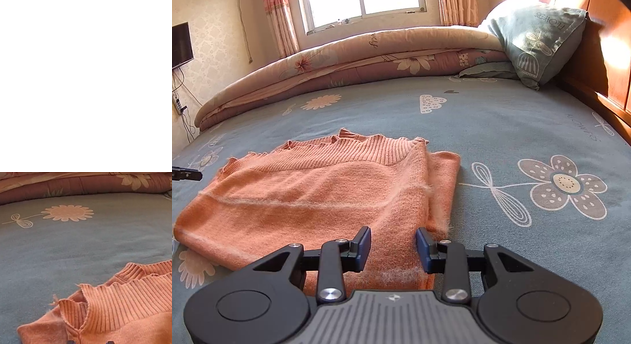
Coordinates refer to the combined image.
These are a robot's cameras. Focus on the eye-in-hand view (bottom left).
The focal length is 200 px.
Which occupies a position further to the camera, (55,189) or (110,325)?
(55,189)

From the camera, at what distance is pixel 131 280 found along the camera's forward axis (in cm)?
28.5

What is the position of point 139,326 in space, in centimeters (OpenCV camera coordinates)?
(6.0, 7.5, 20.7)

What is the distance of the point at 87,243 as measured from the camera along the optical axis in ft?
1.369

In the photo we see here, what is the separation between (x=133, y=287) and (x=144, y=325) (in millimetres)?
72

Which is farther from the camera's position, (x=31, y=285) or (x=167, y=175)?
(x=167, y=175)

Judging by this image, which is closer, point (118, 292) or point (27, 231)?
point (118, 292)

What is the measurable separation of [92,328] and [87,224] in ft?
1.104

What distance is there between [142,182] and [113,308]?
0.700 metres

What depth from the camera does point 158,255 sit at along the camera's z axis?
380mm

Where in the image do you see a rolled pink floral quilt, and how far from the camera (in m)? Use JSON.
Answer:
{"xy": [53, 172], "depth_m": 0.679}

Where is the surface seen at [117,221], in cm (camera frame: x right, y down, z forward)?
(8.2, -9.9, 51.9)

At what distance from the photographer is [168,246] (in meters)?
0.414

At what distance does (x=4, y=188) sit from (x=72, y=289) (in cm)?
53.3

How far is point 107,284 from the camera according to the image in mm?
304

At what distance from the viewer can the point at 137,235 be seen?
0.452 m

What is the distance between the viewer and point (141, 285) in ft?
0.903

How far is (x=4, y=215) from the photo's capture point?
0.576 m
